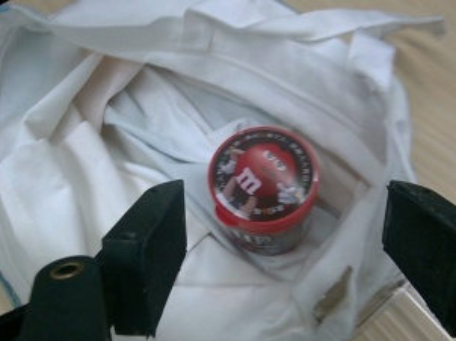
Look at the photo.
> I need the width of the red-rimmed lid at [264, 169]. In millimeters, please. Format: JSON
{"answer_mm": 62}
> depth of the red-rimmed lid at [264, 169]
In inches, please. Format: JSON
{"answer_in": 7.3}
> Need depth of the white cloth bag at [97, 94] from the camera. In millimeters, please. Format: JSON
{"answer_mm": 279}
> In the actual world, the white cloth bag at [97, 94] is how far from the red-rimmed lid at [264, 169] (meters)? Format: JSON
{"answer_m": 0.182}
